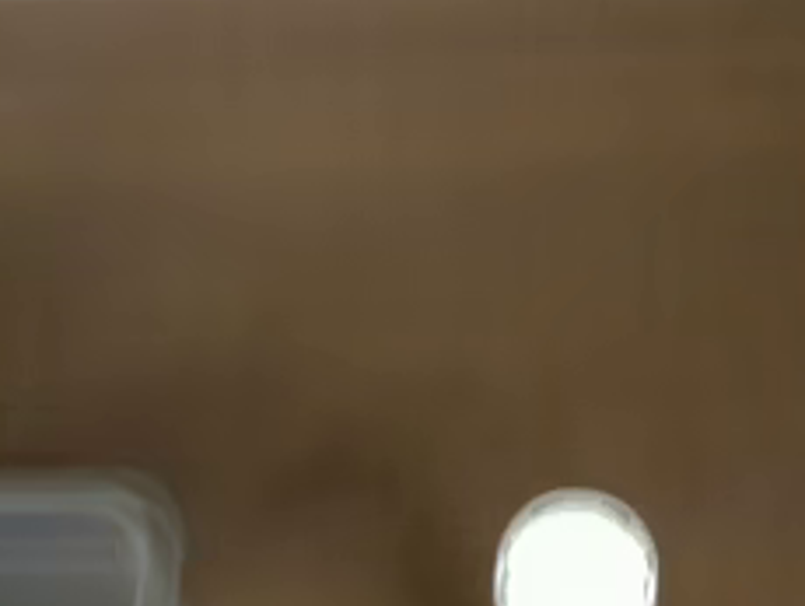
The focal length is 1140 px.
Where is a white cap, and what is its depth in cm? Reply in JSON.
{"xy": [579, 558], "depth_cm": 24.6}
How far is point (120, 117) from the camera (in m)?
0.523
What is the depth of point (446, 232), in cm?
47.7
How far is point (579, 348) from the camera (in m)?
0.442
